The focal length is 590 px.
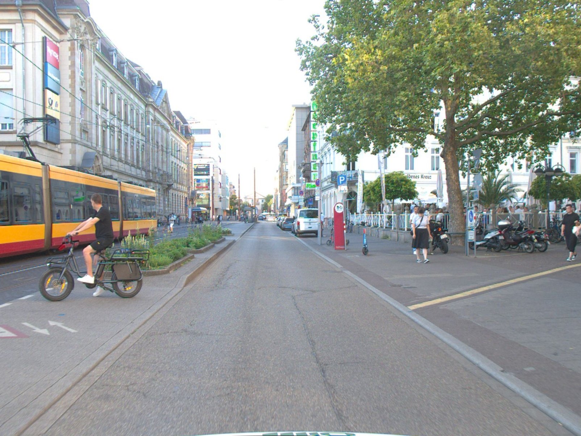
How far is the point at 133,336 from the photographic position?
7.71m

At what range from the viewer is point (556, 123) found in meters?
30.7

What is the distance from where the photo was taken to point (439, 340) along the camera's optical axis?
25.1ft

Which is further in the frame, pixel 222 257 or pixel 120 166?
pixel 120 166

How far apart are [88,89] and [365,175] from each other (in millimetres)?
27522

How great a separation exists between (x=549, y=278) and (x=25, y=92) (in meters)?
42.6

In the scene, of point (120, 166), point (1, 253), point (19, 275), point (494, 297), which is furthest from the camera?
point (120, 166)

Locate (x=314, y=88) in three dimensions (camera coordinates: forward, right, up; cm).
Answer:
(2559, 104, 539)

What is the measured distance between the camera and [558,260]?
61.2ft

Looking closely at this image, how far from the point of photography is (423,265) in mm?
18142

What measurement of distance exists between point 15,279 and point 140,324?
292 inches

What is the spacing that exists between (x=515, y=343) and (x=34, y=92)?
4564cm

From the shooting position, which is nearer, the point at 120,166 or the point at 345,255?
the point at 345,255

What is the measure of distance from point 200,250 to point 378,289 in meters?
10.0

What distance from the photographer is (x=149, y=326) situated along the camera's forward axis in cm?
836

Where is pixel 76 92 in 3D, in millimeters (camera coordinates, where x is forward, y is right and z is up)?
(50881, -18782, 10484)

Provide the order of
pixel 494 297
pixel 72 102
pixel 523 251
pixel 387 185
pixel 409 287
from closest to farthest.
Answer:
pixel 494 297 → pixel 409 287 → pixel 523 251 → pixel 387 185 → pixel 72 102

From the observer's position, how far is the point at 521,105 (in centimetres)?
2997

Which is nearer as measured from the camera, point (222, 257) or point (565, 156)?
point (222, 257)

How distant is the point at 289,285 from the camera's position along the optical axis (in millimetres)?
13417

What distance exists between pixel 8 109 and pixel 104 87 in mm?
17840

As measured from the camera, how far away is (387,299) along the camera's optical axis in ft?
36.7

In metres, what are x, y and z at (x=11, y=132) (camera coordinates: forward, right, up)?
(45.47, -21.84, 6.37)
